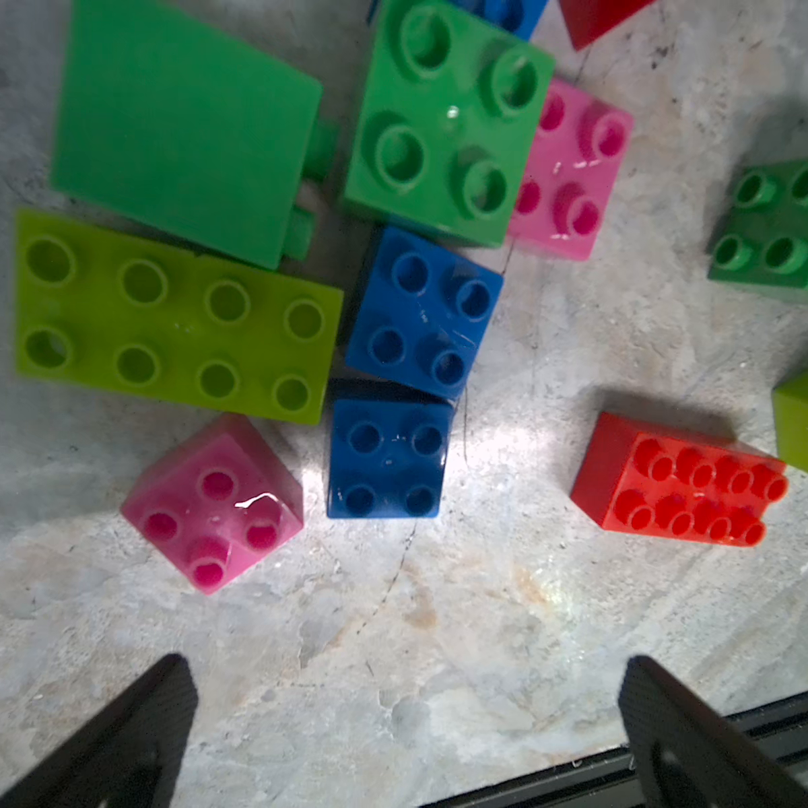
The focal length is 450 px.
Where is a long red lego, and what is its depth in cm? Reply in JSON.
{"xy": [672, 483], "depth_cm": 14.8}
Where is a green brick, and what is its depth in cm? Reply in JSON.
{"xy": [143, 318], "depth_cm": 9.4}
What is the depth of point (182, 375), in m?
0.099
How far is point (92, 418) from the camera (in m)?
0.117
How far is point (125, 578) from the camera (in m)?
0.132
